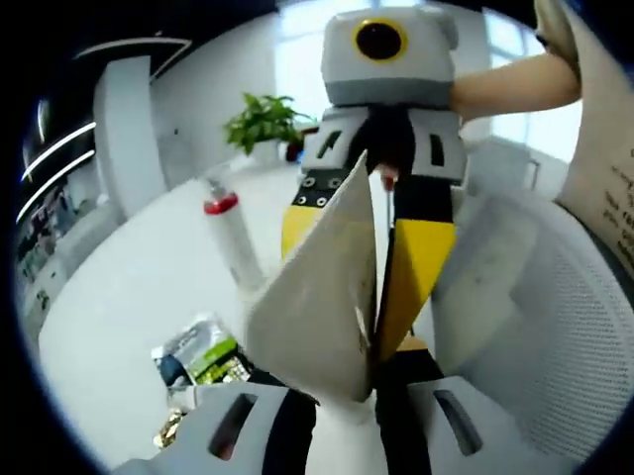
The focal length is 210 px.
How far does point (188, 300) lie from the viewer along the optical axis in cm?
25.3

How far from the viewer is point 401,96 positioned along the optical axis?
9.2cm

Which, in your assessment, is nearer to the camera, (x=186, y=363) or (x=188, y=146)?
(x=186, y=363)

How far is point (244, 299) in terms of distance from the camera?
0.847 feet

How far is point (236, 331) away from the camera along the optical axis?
215 millimetres

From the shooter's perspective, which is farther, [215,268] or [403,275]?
[215,268]

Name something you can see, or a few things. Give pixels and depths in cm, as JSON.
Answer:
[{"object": "red cap", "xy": [222, 204], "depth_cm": 20.4}]

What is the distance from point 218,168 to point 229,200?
1.60 inches

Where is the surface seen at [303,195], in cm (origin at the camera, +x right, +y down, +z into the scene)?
(-1.3, -1.9, 8.2)

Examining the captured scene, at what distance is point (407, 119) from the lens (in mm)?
97

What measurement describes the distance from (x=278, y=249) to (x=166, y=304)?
0.220 meters

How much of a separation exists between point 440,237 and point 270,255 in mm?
311

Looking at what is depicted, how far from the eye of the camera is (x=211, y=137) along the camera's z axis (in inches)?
81.99

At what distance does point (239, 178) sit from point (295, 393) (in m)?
0.912

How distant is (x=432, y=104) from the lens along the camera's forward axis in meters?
0.091

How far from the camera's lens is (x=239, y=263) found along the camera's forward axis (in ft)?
0.785

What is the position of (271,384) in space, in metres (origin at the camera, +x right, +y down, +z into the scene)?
(-0.024, 0.051, 0.061)

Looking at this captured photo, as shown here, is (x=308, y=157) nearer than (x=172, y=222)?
Yes
